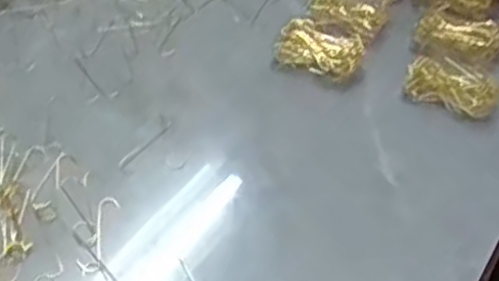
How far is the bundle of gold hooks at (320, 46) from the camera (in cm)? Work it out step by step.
Edges: (278, 38), (361, 62)
True size: about 7.2 cm
Size in the image = sqrt((361 - 278)^2 + (62 - 38)^2) = 86 px
Focal length: about 720 px
Distance = focal length * true size / size in the image = 720 * 7.2 / 86 = 60.3 cm
